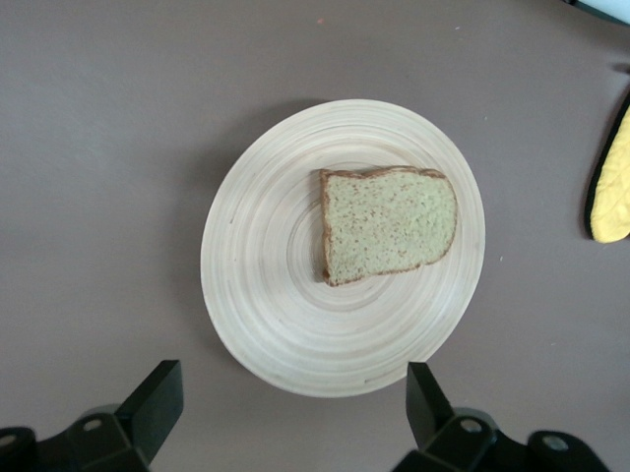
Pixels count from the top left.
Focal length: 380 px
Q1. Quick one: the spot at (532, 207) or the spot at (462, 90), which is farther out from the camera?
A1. the spot at (532, 207)

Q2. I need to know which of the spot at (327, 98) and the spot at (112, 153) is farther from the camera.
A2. the spot at (327, 98)

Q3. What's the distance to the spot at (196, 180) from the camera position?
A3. ~35.6 centimeters

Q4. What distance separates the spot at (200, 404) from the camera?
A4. ~40.4 centimeters

